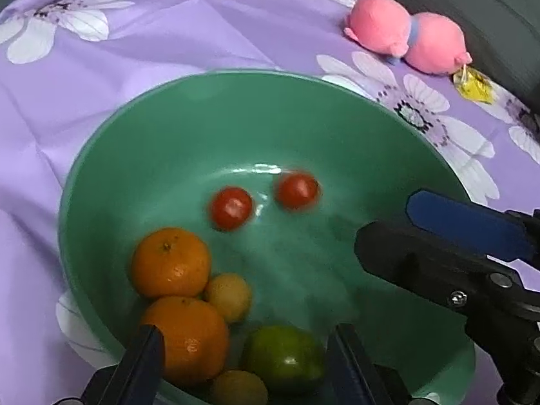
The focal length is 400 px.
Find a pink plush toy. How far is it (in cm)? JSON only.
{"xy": [429, 40], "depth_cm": 45.0}
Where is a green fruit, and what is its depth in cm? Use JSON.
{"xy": [285, 357], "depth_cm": 17.6}
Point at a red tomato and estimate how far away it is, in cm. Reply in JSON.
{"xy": [232, 206], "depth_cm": 23.9}
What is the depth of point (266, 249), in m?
0.246
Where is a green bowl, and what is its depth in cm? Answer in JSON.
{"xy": [196, 136], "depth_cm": 24.1}
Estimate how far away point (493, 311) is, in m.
0.087
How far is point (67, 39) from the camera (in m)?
0.335
